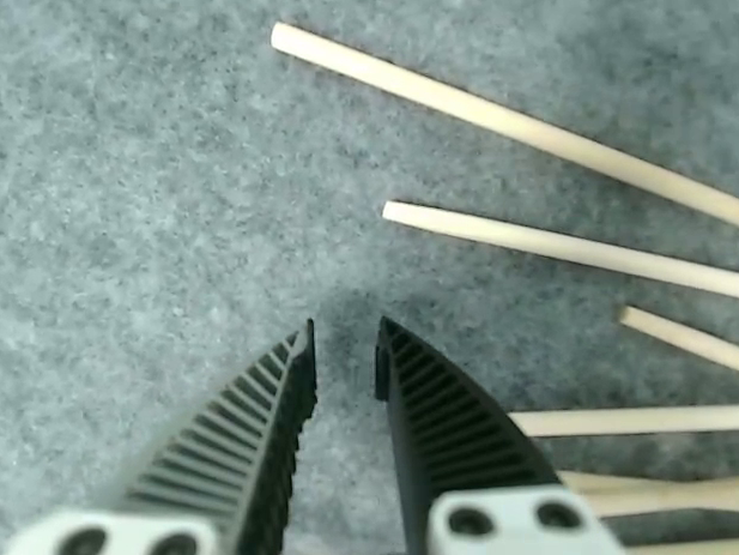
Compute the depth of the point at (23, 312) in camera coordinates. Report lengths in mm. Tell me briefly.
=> Maybe 123 millimeters.
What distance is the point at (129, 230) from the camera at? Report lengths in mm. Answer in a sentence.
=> It's 120 millimeters away.
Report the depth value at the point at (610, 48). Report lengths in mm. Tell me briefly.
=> 114 millimeters.
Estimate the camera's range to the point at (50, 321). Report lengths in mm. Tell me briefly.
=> Roughly 123 millimeters from the viewpoint.
